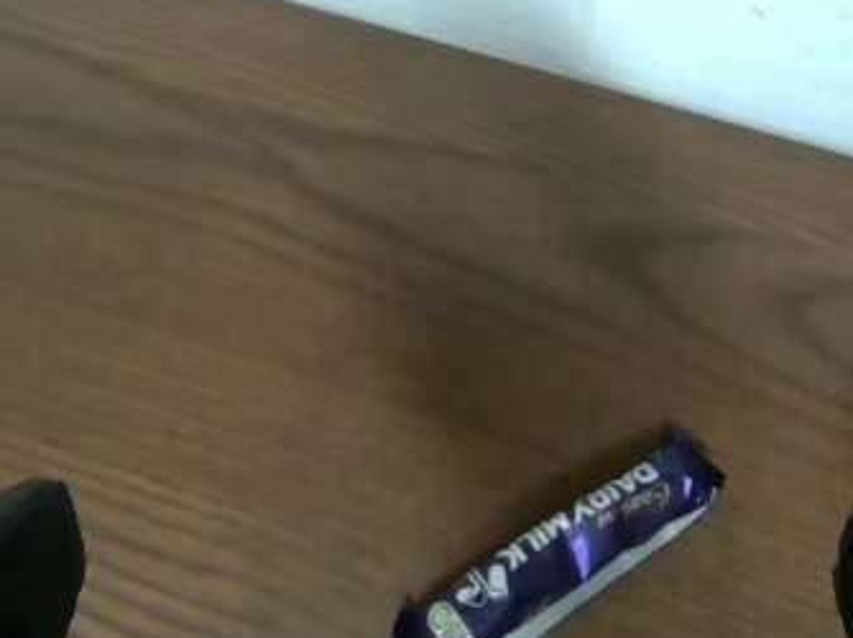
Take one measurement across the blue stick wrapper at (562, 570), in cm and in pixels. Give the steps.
Real size ≈ 3.6 cm
Endpoints: (534, 527), (584, 602)
Size in the image = sqrt((584 - 534)^2 + (602 - 527)^2) = 90 px
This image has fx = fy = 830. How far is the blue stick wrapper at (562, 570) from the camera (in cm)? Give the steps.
Depth = focal length * real size / size in the image = 830 * 3.6 / 90 = 33.2 cm
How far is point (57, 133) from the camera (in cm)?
43.2
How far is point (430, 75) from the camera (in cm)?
46.5
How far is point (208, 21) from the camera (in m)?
0.475
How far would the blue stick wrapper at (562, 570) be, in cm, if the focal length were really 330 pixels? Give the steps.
Depth = focal length * real size / size in the image = 330 * 3.6 / 90 = 13.2 cm
